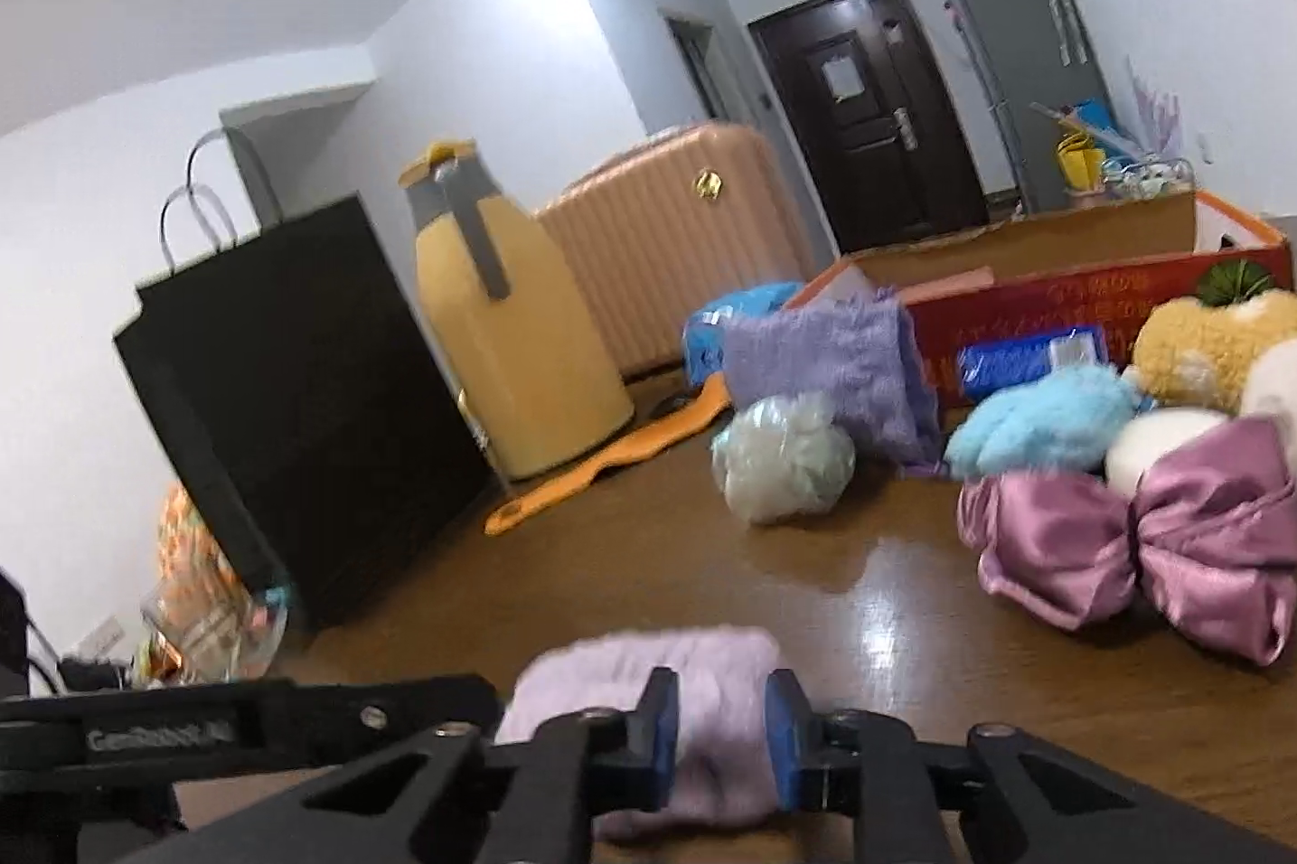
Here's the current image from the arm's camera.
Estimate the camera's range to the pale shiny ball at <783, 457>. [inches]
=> 12.3 inches.
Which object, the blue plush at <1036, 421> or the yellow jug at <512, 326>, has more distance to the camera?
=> The yellow jug.
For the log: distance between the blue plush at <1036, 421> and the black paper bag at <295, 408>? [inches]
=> 20.6 inches.
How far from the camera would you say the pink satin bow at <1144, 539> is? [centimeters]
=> 17.1 centimeters.
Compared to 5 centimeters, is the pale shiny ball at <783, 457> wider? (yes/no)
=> Yes.
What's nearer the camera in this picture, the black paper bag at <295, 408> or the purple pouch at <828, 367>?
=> The purple pouch.
